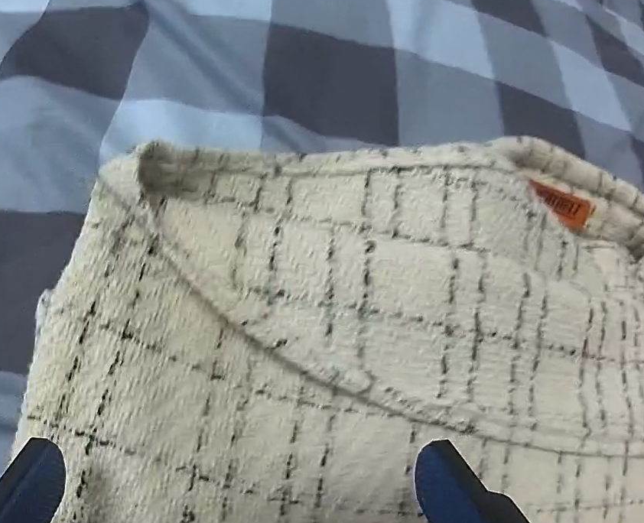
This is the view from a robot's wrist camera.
**Determine whether the blue checked bedspread near (5,102) is located at a distance greater than 0.1 m from the camera.**
Yes

**What's the distance from my viewpoint to pixel (432,348)? Round it.**
Roughly 0.17 m

**quick check: pixel (363,114) or pixel (504,216) closer to cam?**
Pixel (504,216)

